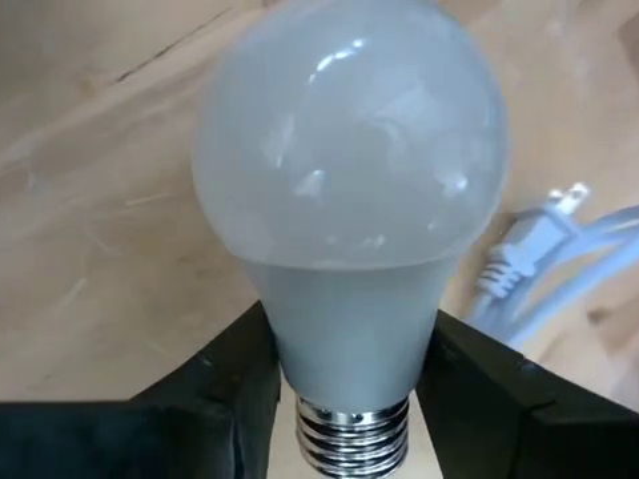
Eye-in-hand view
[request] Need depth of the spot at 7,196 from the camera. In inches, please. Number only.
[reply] 4.0
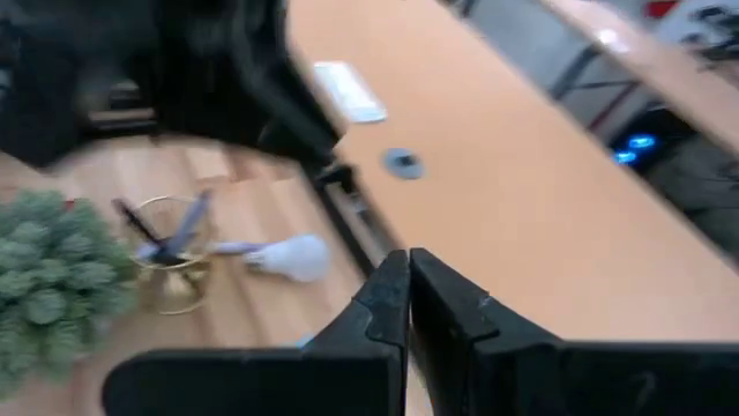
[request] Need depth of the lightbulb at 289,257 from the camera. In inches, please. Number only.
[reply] 18.5
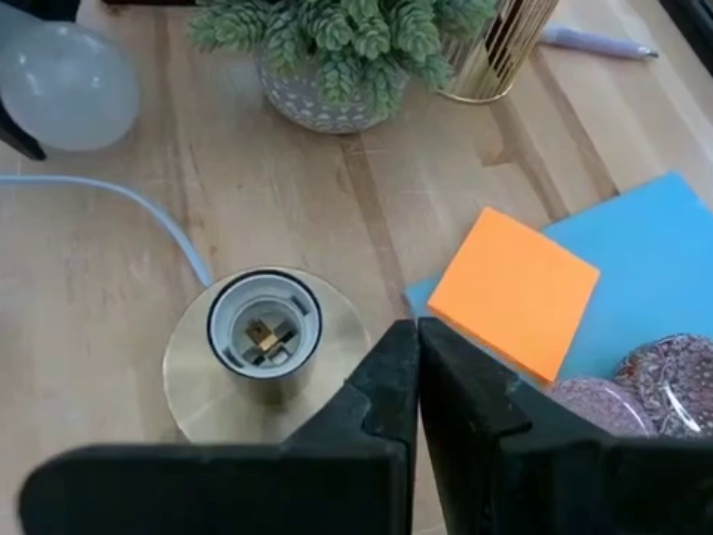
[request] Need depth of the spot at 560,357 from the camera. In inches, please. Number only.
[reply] 9.8
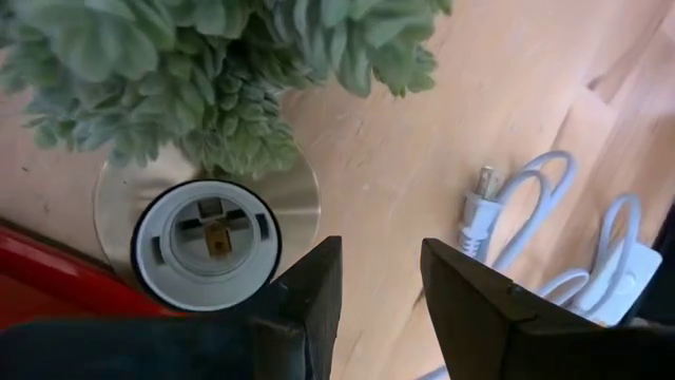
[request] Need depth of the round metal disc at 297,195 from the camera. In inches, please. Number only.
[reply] 7.0
